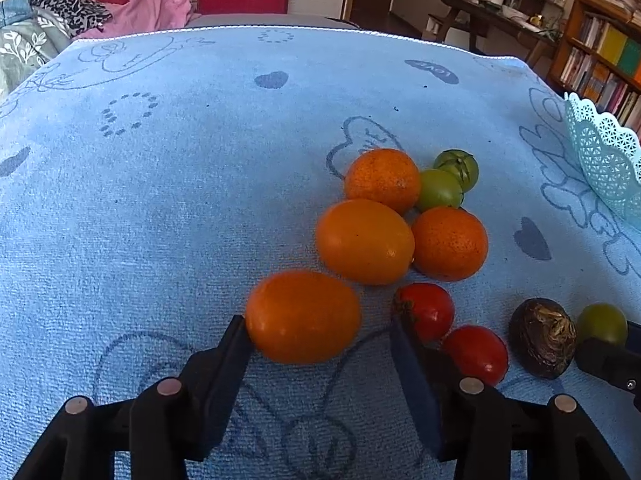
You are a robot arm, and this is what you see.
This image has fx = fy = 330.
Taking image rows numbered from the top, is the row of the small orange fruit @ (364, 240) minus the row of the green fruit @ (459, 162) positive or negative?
Positive

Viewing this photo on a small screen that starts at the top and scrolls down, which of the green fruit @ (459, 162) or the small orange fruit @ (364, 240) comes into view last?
The small orange fruit

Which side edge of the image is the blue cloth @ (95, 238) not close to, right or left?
Right

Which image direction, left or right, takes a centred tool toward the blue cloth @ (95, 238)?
Left

